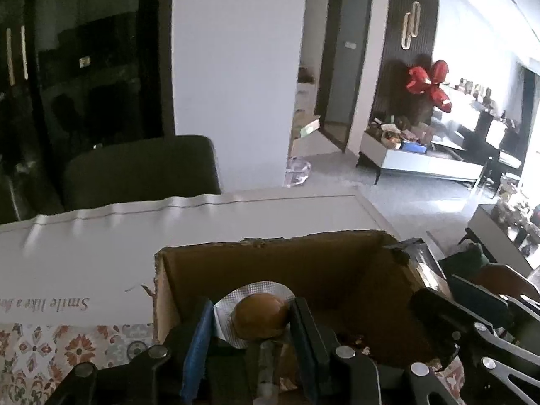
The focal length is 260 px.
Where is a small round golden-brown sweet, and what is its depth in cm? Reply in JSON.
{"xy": [260, 314], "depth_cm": 11.0}
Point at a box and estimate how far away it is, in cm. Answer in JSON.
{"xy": [357, 284], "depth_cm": 29.8}
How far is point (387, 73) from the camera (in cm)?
169.1
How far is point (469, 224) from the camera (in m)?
1.43
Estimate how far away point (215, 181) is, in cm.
55.2
